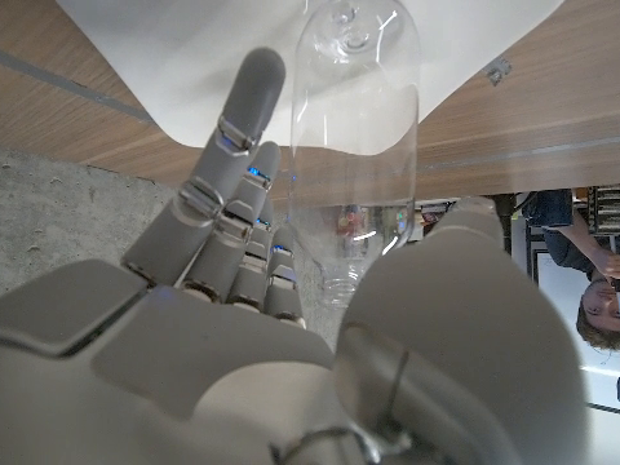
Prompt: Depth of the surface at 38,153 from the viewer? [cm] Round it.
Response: 35

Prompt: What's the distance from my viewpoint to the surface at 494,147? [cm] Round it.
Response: 34

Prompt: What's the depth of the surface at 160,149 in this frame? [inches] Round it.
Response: 13

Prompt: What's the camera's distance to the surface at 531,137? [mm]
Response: 309

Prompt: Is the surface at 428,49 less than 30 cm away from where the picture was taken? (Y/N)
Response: Y

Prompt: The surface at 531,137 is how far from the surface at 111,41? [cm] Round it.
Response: 37

